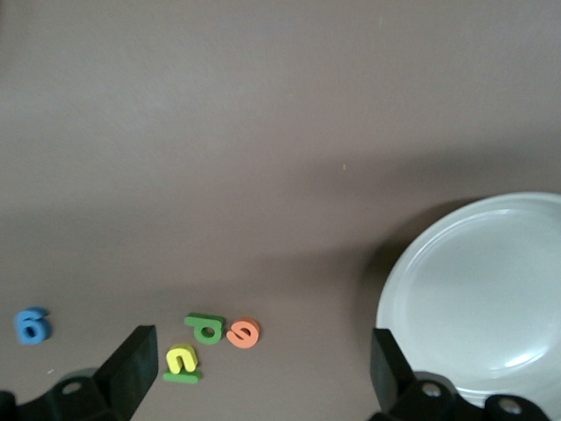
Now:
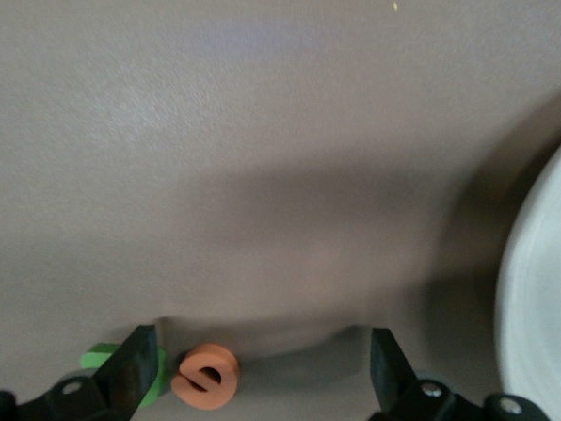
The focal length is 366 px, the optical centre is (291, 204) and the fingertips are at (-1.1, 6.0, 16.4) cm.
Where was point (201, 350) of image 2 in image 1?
[241, 320]
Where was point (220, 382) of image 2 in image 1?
[250, 335]
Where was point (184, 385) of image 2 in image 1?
[233, 336]
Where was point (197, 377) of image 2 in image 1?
[239, 332]
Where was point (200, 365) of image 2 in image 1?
[240, 327]
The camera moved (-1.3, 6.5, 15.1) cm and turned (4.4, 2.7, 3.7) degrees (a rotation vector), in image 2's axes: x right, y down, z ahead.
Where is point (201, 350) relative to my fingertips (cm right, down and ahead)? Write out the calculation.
Match in image 1: (241, 320)
Lens distortion: small
Corrected for the turn = (241, 320) rotated by (-4.4, -2.7, -3.7) degrees = (230, 356)
Parallax in x = 230 - 201 = 29 px
Pixels from centre = 230 - 291 = -61 px
Depth = (focal length · move right - pixels from centre · move ahead) / parallax = (366 · (-1.3) - (-61) · 15.1) / 29 = (-475.8 - (-921.1)) / 29 = 445.3 / 29 = 15.4 cm
Right of the camera = (x - centre x) · depth / focal length = (201 - 291) · 15.4 / 366 = -3.8 cm
Down from the camera = (y - centre y) · depth / focal length = (350 - 204) · 15.4 / 366 = 6.1 cm
From the fingertips = (right, down, depth) - fingertips = (-3.8, 6.1, 15.4) - (-1.1, 6.0, 16.4) = (-2.7, 0.1, -1.0) cm
Between the fingers? maybe
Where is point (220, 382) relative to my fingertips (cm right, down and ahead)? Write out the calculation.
Match in image 1: (250, 335)
Lens distortion: small, but the shift is too small to rely on once the turn is undone
Depth ≈ 14.9 cm
Right of the camera ≈ -2.9 cm
Down from the camera ≈ 7.4 cm
From the fingertips = (right, down, depth) - fingertips = (-2.9, 7.4, 14.9) - (-1.1, 6.0, 16.4) = (-1.8, 1.4, -1.5) cm
Between the fingers? maybe
